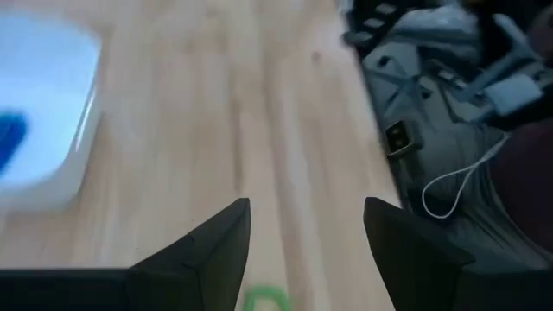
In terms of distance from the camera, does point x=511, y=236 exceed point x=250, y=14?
yes
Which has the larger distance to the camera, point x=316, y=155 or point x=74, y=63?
point x=316, y=155
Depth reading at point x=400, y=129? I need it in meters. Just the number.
0.388
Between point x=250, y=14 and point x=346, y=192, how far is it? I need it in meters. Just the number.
0.310
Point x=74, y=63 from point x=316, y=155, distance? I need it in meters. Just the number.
0.266
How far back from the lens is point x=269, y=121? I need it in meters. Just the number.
0.357
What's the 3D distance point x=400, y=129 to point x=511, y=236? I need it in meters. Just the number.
0.540
